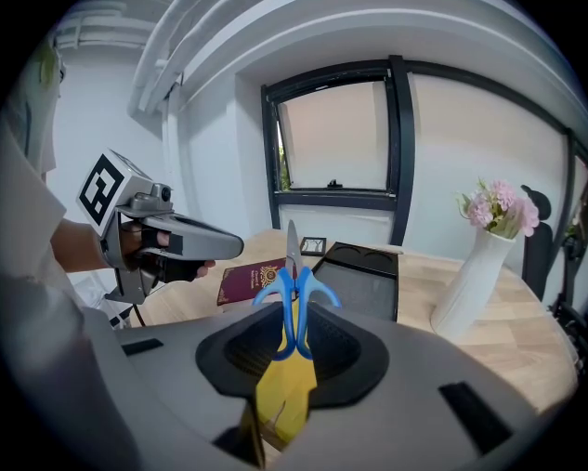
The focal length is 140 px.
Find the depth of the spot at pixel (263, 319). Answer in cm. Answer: ~8.0 centimetres
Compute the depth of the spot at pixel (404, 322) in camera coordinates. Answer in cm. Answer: ~23.6 centimetres
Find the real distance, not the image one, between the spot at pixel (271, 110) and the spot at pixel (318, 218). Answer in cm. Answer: ~90.4 centimetres
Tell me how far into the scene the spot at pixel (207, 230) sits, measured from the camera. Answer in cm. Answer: ~13.2 centimetres
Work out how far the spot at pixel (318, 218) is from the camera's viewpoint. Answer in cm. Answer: ~103.3 centimetres
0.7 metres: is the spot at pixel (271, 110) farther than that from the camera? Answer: yes
